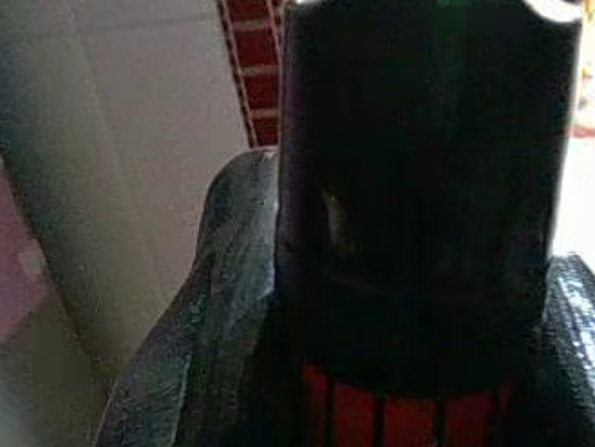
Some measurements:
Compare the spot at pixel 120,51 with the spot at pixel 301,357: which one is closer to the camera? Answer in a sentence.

That would be the spot at pixel 301,357.

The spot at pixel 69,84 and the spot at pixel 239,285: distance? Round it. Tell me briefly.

Somewhere around 88 cm.

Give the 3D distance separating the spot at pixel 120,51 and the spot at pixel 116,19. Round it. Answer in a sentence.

My estimate is 4 cm.

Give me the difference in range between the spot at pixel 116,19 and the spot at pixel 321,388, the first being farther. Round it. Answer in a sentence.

It's 76 cm deeper.

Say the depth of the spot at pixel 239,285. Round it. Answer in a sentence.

That's 7 cm.

